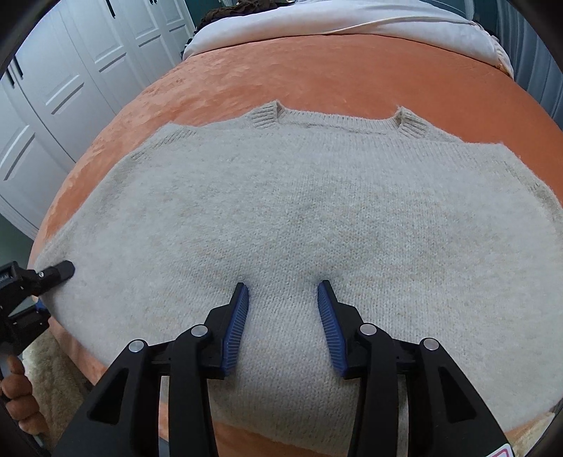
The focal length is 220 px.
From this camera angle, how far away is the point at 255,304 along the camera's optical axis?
0.108 meters

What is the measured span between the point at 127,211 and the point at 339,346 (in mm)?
199

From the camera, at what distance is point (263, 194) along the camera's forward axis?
0.473 ft

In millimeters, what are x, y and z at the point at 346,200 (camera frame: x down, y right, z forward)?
(-22, 40, 131)

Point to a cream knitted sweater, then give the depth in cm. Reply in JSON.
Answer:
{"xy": [298, 218], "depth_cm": 13.0}

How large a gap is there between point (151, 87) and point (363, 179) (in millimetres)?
742

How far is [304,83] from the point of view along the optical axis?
0.855 ft

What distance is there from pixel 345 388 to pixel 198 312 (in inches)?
3.37

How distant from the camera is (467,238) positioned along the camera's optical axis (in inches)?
4.00

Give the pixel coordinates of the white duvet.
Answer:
(334,21)

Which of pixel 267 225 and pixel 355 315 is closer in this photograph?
pixel 355 315

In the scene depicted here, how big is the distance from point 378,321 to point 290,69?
1.343ft

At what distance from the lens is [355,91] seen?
23.0cm

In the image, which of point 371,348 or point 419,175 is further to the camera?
point 419,175

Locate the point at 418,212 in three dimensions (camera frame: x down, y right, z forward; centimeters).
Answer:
(-1.5, 8.5, 11.8)

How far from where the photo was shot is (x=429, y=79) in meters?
0.248

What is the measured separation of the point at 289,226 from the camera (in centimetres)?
12.9

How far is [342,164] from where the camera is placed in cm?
15.0

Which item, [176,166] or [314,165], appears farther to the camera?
[176,166]
